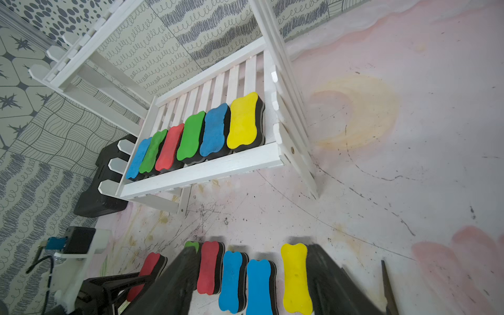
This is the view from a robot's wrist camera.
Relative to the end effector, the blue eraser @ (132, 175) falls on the left.
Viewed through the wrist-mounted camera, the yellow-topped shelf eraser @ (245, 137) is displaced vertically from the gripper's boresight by 1.9 cm up.
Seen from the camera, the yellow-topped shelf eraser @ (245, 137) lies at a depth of 18.8 cm.
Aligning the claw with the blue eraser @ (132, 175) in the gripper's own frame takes 18.8 cm left and 6.5 cm down.
